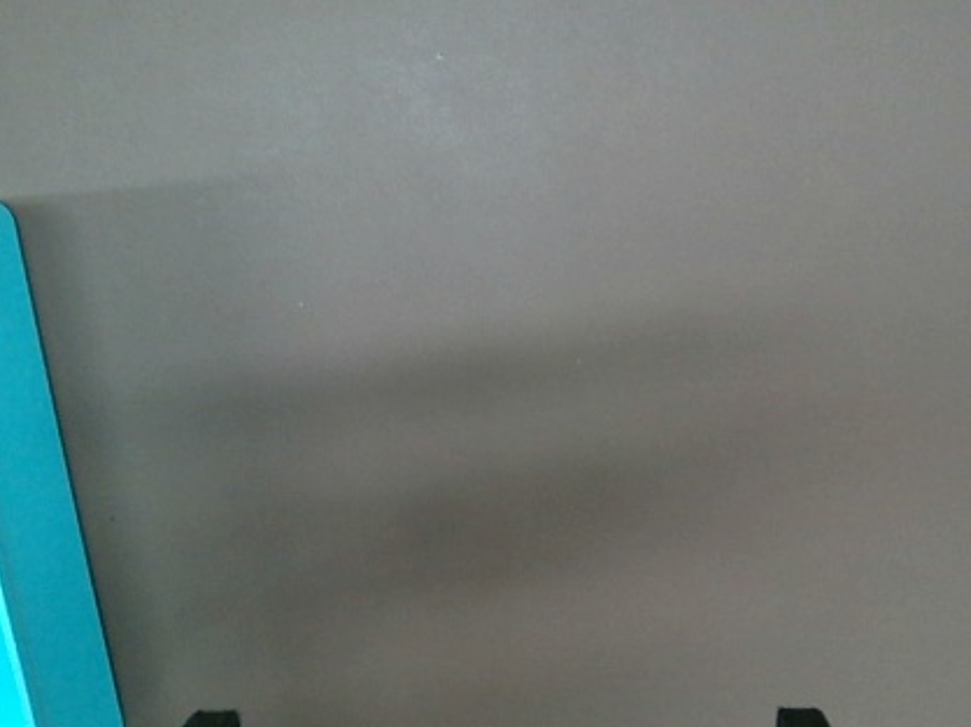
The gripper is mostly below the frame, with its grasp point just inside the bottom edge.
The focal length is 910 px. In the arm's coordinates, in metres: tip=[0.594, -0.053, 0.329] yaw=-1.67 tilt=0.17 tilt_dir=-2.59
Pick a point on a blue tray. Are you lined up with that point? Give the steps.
Blue tray: at (36, 511)
Where the gripper would land: (485, 367)
Offset right in the image ≈ -0.216 m
Offset up in the image ≈ -0.053 m
Image right, in the arm's axes = (cos(yaw), sin(yaw)) = (cos(-1.67), sin(-1.67)) = (-0.099, -0.995)
Image up, in the arm's axes = (-sin(yaw), cos(yaw)) = (0.995, -0.099)
Move = offset right × image right + offset up × image up = -0.216 × (-0.099, -0.995) + (-0.053) × (0.995, -0.099) = (-0.031, 0.220) m
Target = tip + move = (0.594, -0.053) + (-0.031, 0.220) = (0.563, 0.167) m
Length of the move = √((-0.031)² + 0.220²) = 0.222 m
Lined up (within 0.02 m)? 0.222 ≥ 0.02, so no
